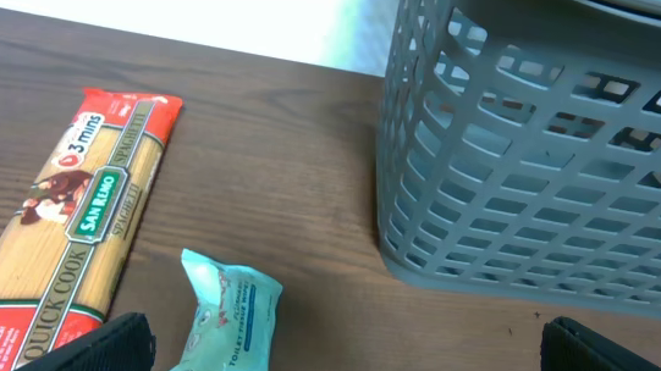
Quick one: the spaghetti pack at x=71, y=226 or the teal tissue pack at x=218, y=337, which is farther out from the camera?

the spaghetti pack

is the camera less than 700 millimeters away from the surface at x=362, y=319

yes

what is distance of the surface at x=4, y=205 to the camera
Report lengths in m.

~0.346 meters

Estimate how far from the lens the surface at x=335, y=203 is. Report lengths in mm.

~409 millimeters

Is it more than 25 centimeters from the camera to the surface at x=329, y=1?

yes

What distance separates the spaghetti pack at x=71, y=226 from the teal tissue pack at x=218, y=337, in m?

~0.151 meters

